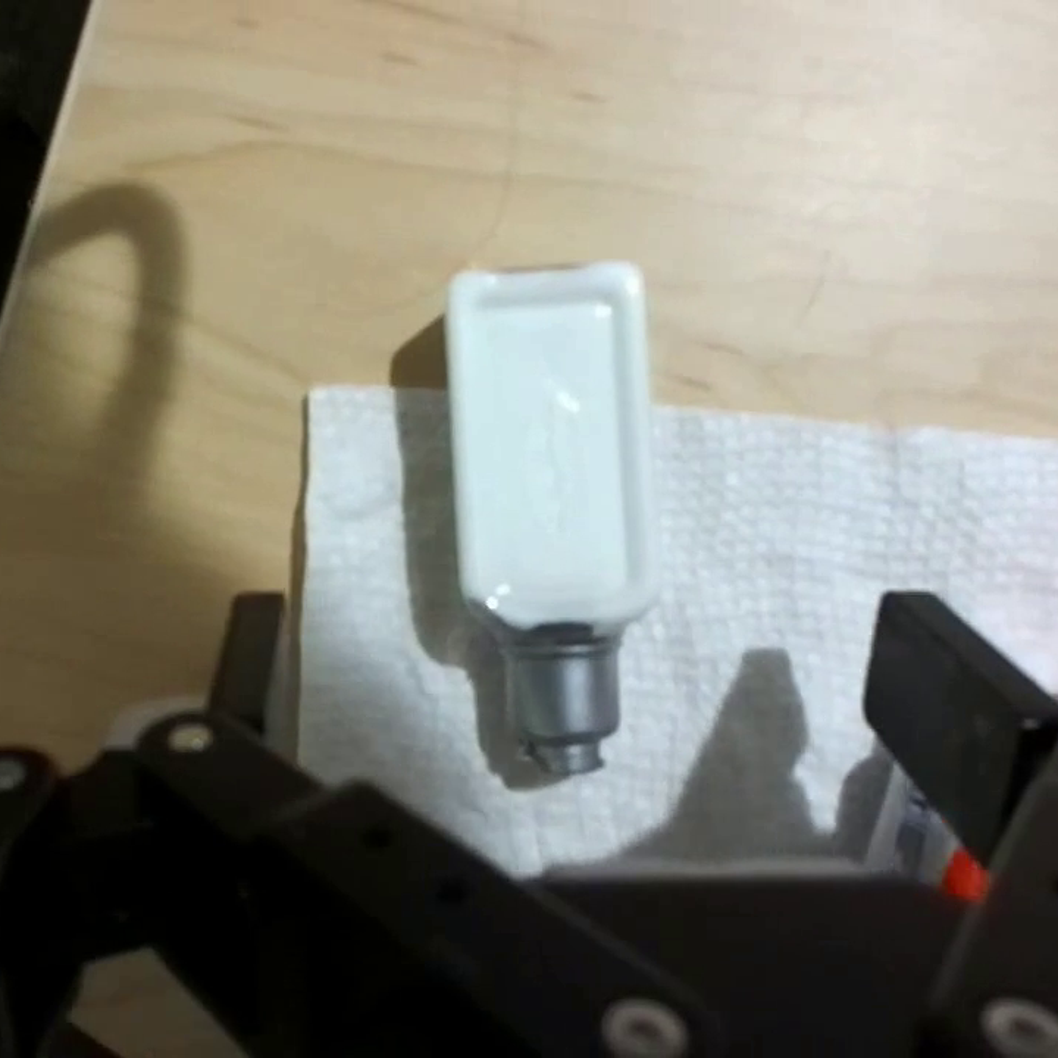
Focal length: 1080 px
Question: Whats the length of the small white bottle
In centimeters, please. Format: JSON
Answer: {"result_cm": 8.0}

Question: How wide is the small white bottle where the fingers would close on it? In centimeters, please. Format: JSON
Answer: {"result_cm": 3.0}

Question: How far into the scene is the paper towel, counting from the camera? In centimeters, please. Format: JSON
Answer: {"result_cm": 18.5}

